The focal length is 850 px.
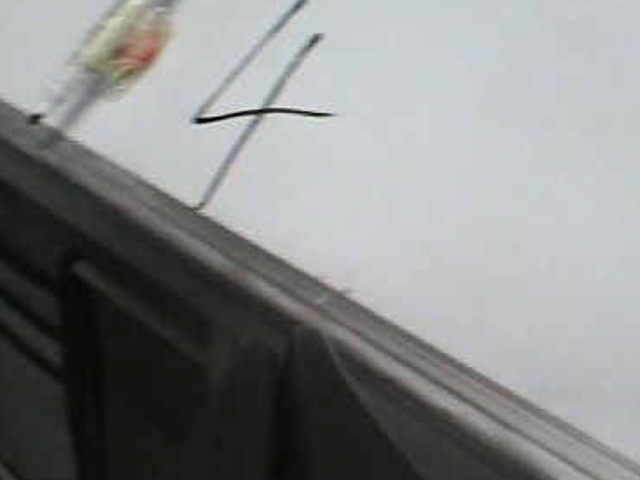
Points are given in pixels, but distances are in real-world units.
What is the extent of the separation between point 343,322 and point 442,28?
0.420ft

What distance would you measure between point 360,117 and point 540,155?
0.08m

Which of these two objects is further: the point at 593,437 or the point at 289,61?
the point at 289,61

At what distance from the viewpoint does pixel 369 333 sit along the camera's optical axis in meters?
0.32

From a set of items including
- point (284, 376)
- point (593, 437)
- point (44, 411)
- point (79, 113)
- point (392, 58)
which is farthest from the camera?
point (44, 411)

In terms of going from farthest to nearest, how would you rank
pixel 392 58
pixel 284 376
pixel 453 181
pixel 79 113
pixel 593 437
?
pixel 79 113, pixel 392 58, pixel 453 181, pixel 593 437, pixel 284 376

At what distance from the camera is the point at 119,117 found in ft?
1.37

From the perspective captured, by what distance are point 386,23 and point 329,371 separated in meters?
0.28

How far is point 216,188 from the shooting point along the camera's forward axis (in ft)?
1.23

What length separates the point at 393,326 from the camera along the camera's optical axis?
0.32 meters

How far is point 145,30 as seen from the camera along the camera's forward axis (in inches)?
16.39

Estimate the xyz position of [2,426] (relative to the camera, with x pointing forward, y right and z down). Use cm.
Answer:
(77.4, -28.5, 16.7)

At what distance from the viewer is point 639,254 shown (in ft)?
0.94

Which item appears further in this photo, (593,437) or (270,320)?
(270,320)

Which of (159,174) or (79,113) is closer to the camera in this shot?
(159,174)

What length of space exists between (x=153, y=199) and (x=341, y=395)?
0.996ft

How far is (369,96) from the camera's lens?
13.91 inches

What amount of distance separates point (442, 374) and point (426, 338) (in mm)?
16

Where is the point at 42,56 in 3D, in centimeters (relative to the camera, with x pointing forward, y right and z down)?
(45.9, -15.3, -10.1)

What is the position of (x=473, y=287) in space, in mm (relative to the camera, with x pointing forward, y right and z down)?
(307, 54, 17)

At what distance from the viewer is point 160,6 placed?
0.43m

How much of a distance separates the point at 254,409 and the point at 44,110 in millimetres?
382

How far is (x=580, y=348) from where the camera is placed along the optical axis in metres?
0.28
